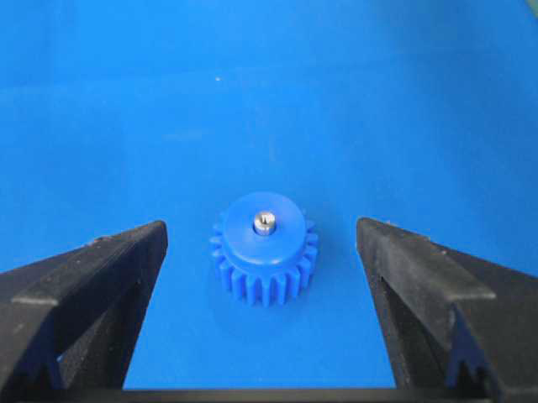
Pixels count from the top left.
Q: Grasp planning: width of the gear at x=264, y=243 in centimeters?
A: 6.5 centimeters
